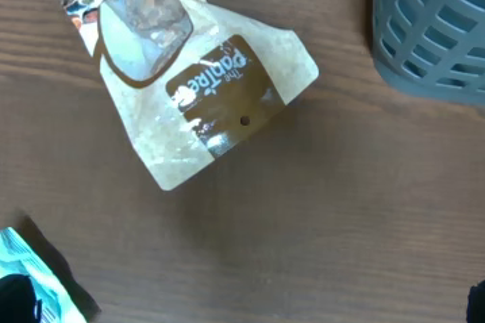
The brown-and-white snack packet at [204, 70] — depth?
31.6 cm
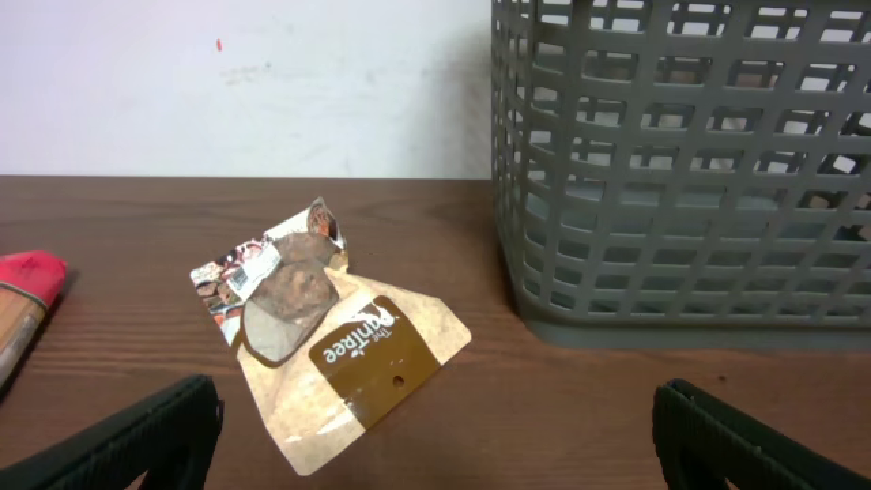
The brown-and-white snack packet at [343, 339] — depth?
29.8 cm
